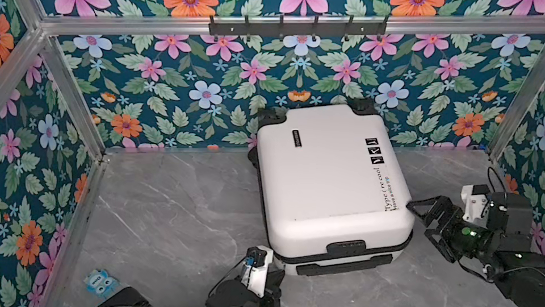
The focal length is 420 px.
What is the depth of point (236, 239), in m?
1.034
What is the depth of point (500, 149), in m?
1.224
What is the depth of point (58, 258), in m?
1.056
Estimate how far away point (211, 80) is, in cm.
107.7
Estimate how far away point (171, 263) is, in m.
1.000
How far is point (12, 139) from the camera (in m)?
0.889
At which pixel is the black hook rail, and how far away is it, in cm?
(317, 27), 92.4 cm
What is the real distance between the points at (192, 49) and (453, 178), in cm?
77.7
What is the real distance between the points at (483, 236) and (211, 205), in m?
0.653
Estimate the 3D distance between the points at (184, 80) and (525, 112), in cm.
91.3
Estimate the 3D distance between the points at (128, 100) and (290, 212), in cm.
59.6
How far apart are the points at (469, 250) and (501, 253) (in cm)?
8.4
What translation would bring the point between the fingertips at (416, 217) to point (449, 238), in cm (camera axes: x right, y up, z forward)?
2.9, -3.2, -9.6
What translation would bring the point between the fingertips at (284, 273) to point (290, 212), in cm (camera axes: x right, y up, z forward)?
1.1, 13.1, -4.8
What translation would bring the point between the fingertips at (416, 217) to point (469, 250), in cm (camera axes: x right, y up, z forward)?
5.2, -5.0, -12.7
